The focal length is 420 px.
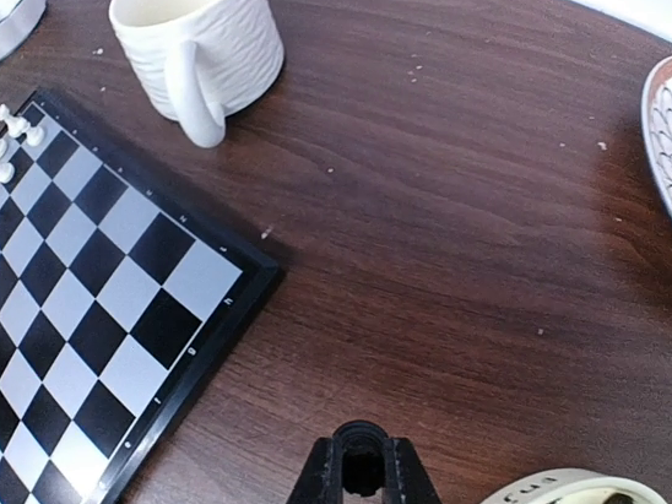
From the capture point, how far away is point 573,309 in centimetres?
20.2

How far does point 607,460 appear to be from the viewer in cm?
17.2

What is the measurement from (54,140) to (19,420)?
194mm

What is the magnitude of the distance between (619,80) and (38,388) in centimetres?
45.3

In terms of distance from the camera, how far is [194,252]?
0.21 metres

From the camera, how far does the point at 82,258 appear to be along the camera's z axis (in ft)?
0.71

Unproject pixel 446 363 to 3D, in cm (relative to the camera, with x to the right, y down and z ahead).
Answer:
(5.5, 5.7, 20.0)

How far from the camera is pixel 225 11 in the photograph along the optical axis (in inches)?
7.57

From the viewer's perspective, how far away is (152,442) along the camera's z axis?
18.3 cm

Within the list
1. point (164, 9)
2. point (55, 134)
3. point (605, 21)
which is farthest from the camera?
point (605, 21)

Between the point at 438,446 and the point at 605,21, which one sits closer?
the point at 438,446

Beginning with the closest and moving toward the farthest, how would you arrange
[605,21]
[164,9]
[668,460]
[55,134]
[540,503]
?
[540,503] < [668,460] < [164,9] < [55,134] < [605,21]

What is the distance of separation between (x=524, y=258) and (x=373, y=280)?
0.278ft

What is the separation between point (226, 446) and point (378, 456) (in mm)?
124

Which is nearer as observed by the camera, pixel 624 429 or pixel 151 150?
pixel 624 429

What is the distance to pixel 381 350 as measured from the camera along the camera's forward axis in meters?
0.20

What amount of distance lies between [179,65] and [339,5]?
16.9 centimetres

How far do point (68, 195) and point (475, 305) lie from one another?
10.19 inches

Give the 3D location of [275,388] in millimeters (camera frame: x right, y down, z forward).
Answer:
(-31, 69, 203)

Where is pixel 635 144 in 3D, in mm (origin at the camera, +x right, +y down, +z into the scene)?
(209, -74, 231)

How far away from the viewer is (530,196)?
0.738 feet

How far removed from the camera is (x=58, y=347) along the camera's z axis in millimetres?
201

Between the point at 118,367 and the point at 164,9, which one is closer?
the point at 118,367
